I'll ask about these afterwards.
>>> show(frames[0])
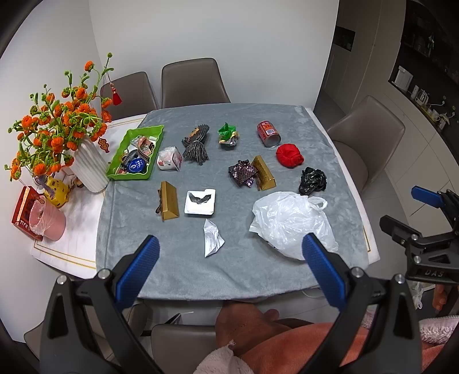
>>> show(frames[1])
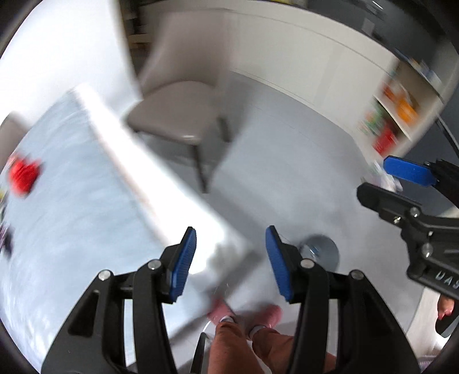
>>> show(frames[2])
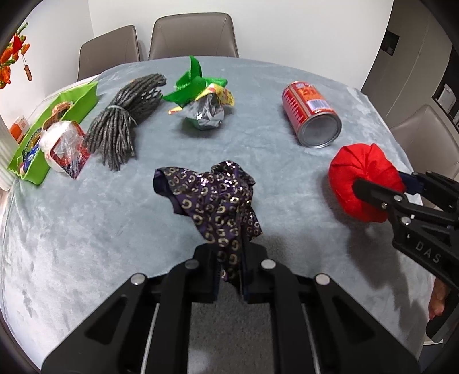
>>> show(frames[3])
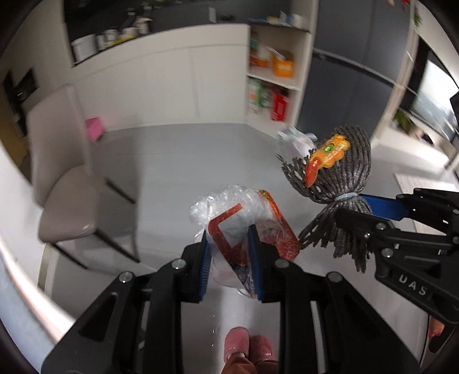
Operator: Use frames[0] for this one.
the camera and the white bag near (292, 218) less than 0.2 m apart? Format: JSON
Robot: {"result": false}
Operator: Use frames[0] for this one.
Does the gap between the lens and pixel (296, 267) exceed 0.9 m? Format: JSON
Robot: {"result": false}
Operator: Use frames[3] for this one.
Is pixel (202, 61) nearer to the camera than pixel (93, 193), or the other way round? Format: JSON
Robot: {"result": "pixel (93, 193)"}
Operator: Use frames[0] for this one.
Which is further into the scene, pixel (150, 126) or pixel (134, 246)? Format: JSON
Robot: {"result": "pixel (150, 126)"}
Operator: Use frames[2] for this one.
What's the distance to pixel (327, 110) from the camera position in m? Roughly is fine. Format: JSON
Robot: {"result_m": 0.17}
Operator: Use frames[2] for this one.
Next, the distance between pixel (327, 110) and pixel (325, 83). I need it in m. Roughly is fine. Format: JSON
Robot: {"result_m": 0.28}
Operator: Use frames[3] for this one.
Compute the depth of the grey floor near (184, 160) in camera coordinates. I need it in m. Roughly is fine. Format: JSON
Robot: {"result_m": 1.29}
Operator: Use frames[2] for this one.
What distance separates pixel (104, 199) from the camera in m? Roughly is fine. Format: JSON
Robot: {"result_m": 0.16}
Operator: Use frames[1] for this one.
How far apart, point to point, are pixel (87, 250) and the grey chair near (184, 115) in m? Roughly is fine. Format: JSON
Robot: {"result_m": 0.68}
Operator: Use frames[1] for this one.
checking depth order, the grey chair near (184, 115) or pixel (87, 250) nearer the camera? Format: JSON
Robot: {"result": "pixel (87, 250)"}
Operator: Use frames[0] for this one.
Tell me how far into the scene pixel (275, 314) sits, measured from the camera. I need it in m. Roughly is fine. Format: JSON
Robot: {"result_m": 0.85}
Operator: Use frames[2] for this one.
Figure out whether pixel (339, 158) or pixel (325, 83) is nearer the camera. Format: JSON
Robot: {"result": "pixel (339, 158)"}
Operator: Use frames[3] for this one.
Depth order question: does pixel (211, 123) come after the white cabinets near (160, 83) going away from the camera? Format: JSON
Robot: {"result": true}
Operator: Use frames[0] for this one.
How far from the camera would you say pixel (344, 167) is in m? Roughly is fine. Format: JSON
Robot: {"result_m": 0.58}
